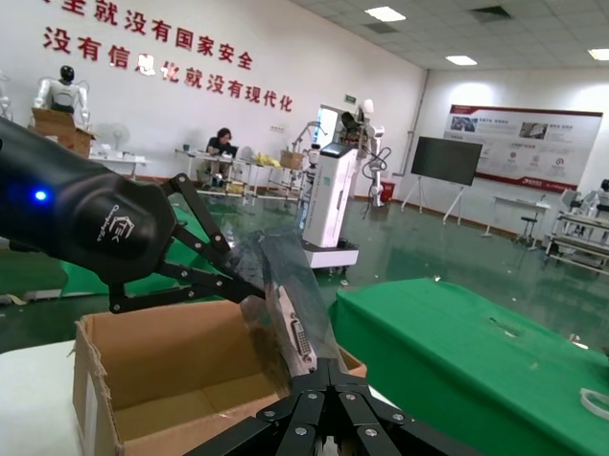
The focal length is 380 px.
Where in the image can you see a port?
(301, 337)

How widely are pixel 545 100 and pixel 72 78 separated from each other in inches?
289.28

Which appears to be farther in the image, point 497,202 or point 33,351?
point 497,202

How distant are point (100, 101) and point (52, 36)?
872mm

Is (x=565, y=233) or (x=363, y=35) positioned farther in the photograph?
(x=363, y=35)

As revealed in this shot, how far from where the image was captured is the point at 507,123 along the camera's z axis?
6.897 m

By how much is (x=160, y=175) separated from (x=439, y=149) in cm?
512.8

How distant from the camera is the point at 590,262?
565.6cm

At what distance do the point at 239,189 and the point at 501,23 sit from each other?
459.8 cm

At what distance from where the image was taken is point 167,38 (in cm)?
543.4

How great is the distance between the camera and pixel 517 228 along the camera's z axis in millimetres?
6671

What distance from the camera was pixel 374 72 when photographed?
758.4 cm

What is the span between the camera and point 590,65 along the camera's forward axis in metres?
6.038

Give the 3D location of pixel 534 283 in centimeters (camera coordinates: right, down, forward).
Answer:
(281.9, 67.7, 454.8)

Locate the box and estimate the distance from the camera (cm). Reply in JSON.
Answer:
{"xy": [171, 382], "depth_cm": 58.1}

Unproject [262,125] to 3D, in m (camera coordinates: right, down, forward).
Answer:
(-0.736, -1.798, 6.575)

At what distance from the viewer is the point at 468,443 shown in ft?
2.831

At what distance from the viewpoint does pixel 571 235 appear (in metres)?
5.764

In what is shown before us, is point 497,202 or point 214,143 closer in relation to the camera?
point 214,143
